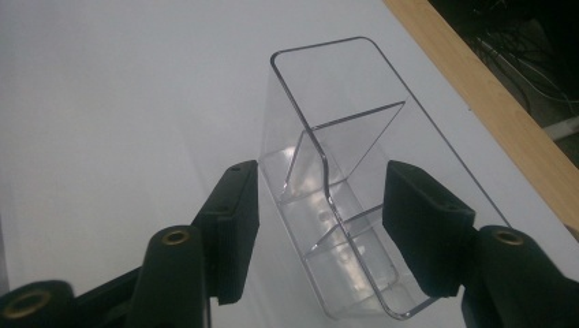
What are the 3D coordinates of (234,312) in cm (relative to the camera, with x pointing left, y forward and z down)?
(3.3, 17.9, 9.0)

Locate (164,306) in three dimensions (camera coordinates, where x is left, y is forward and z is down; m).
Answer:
(0.020, 0.048, 0.023)

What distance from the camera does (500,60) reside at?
4.903 ft

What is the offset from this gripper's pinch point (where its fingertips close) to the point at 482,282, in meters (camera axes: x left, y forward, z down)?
(-0.033, -0.049, 0.019)

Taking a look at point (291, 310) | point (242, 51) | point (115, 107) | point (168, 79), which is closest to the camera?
point (291, 310)

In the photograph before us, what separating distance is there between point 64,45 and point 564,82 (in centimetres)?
194.8

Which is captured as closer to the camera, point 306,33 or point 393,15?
point 306,33

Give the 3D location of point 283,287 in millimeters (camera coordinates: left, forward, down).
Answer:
(4, 191, 80)

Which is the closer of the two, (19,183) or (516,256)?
(516,256)

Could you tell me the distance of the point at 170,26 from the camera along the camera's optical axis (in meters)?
0.280

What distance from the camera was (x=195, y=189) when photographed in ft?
0.692

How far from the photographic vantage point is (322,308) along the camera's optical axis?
0.189 meters

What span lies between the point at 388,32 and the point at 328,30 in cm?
7.3

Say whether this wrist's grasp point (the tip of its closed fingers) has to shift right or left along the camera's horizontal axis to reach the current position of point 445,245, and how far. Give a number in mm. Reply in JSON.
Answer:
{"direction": "right", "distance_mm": 31}

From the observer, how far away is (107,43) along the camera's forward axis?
0.258 metres

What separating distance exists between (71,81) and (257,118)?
14.9cm

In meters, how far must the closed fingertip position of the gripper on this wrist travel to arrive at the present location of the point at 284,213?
0.106

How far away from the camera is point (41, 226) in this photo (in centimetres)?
18.2

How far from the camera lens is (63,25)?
0.258 m

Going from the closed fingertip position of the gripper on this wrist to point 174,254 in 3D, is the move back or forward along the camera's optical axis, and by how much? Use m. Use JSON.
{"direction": "back", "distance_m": 0.052}

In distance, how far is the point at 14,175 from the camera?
0.634 ft

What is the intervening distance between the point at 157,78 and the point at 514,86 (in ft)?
5.558

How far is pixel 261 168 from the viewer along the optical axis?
22.5 centimetres

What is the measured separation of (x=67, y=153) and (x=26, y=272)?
0.258 ft

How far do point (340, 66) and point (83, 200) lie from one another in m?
0.184

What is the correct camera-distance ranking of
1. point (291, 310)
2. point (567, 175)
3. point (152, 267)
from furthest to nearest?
point (567, 175), point (291, 310), point (152, 267)

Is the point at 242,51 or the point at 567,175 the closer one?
the point at 242,51
